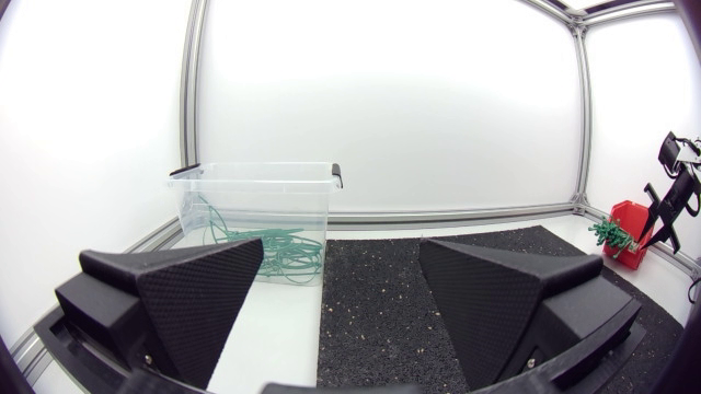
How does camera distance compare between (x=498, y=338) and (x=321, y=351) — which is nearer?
(x=498, y=338)

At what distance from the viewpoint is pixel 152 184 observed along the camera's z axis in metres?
0.434

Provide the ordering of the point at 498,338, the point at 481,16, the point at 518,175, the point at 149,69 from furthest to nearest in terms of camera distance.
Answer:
1. the point at 518,175
2. the point at 481,16
3. the point at 149,69
4. the point at 498,338

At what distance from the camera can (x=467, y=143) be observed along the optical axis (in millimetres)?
620

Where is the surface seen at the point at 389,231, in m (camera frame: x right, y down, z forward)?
(0.121, 0.131, 0.593)

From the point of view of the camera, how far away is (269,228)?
1.140 feet

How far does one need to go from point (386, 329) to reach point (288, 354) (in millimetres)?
120

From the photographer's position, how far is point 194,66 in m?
0.514

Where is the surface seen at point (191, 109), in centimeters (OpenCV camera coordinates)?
(-38.4, -17.6, 54.0)

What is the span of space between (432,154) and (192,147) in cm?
63.3

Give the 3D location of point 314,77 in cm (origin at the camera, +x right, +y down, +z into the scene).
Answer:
(-6.3, -25.1, 57.8)

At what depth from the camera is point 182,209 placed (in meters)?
0.336

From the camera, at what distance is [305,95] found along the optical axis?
58.7 cm

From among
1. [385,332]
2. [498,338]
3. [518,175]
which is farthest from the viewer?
[518,175]

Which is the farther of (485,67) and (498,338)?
(485,67)

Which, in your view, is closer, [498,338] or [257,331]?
[498,338]

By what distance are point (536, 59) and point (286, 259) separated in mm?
926

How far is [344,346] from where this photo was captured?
0.232 m

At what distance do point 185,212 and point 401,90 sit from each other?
0.548 m

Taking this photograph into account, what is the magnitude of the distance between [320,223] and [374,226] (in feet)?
0.951

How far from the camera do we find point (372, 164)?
0.626 m

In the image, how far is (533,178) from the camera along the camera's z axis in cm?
64.5

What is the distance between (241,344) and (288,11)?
0.705 metres
